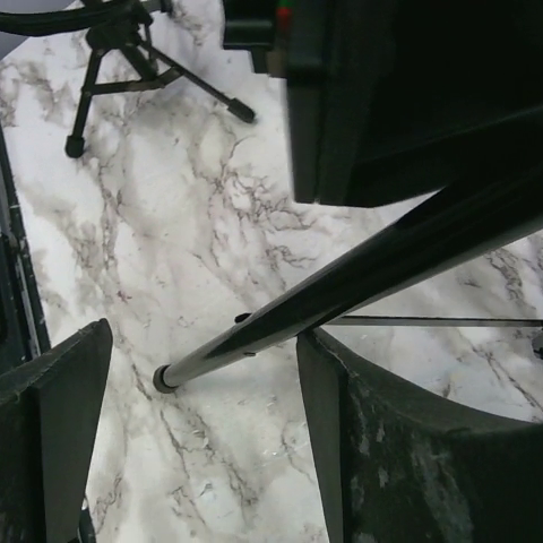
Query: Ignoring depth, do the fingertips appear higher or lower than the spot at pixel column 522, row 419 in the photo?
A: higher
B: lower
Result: A
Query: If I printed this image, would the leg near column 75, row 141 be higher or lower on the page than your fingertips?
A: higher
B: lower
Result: A
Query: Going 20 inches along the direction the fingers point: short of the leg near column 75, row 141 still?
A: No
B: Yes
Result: A
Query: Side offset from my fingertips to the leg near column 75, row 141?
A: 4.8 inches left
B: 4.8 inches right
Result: A
